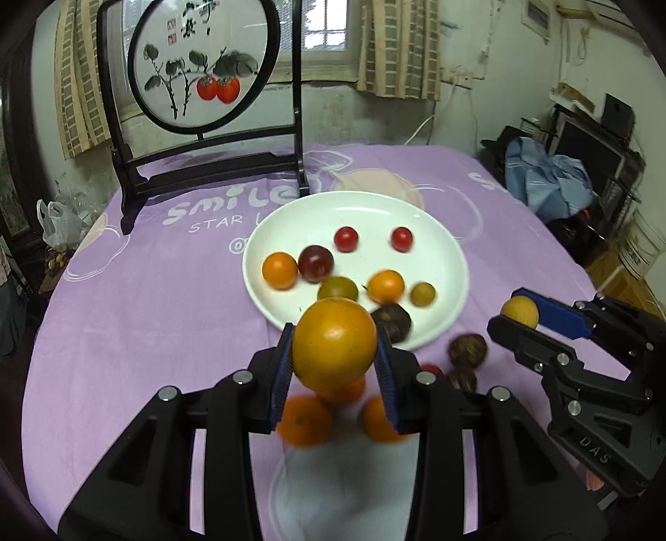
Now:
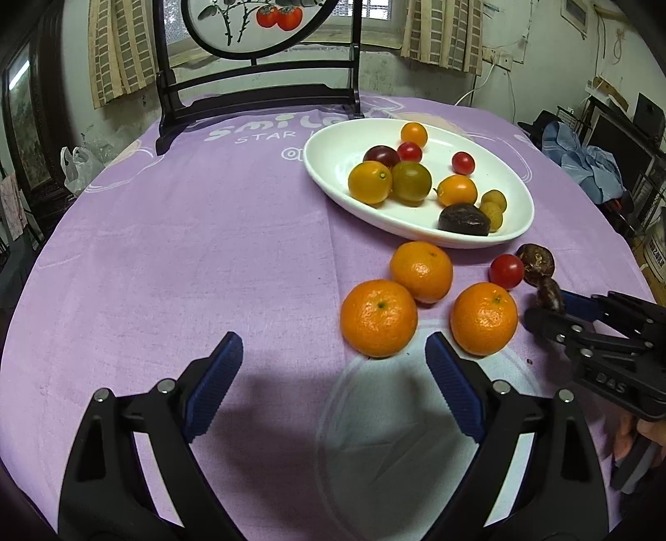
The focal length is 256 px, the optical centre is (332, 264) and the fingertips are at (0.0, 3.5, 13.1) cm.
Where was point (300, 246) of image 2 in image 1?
[245, 354]
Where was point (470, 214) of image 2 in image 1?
[391, 322]
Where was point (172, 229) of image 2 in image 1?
[145, 333]
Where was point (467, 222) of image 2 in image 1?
[387, 331]
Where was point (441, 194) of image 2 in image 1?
[370, 292]
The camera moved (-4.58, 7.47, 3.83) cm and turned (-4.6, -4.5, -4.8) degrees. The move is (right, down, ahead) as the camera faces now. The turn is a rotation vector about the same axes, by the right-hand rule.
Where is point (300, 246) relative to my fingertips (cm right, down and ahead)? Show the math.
Match in image 1: (245, 354)
Lens distortion: too large to triangulate
Depth by eye: about 19.4 cm
Right of the camera = (x - centre x) * depth / focal length = (300 - 332) * 19.4 / 256 = -2.4 cm
Down from the camera = (y - centre y) * depth / focal length = (246 - 264) * 19.4 / 256 = -1.4 cm
Offset = (right, down, depth) - fingertips = (-2.4, -1.4, 19.4) - (0.0, 3.5, 13.1) = (-2.4, -4.9, 6.3) cm
Between the fingers? no
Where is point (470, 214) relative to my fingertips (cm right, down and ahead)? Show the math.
Match in image 1: (391, 322)
Lens distortion: too large to triangulate
Depth by eye: about 17.9 cm
Right of the camera: about 10.9 cm
Down from the camera: about -4.0 cm
Offset = (right, down, depth) - fingertips = (10.9, -4.0, 17.9) - (0.0, 3.5, 13.1) = (10.9, -7.5, 4.8) cm
Between the fingers? no
